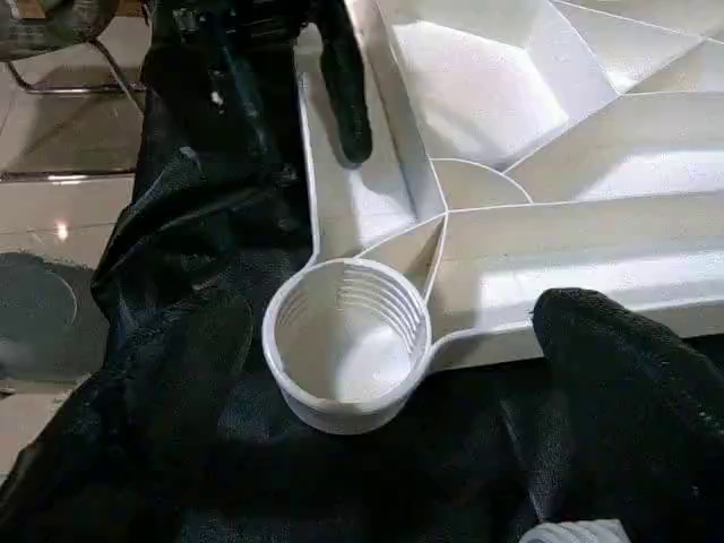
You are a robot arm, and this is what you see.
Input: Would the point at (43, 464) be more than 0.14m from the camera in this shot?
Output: no
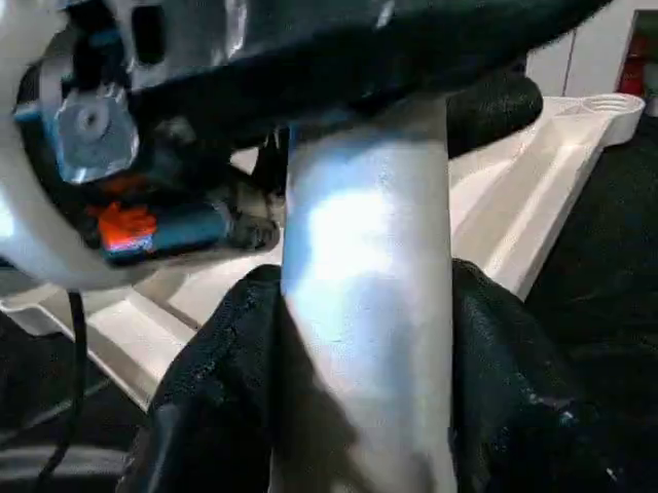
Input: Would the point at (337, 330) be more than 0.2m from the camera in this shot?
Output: no
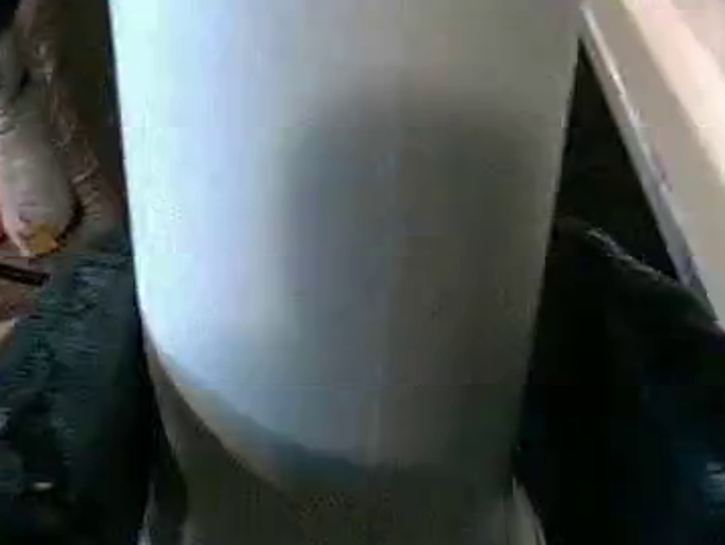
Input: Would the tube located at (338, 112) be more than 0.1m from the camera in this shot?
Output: no
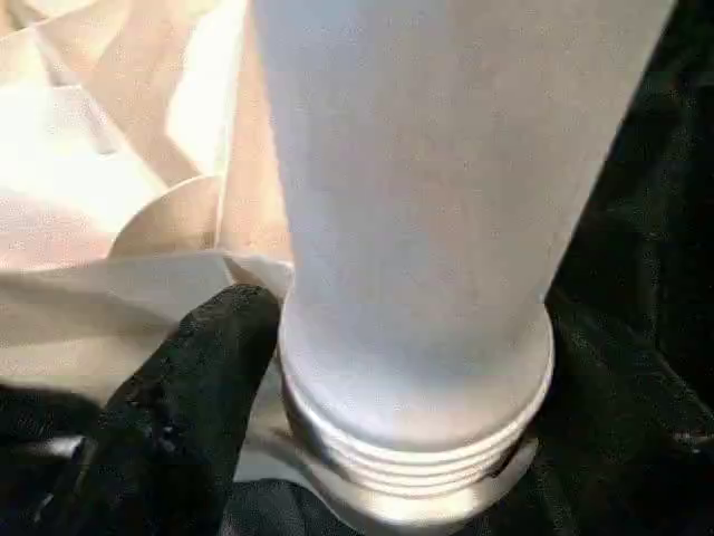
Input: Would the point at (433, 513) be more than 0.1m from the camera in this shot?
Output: no
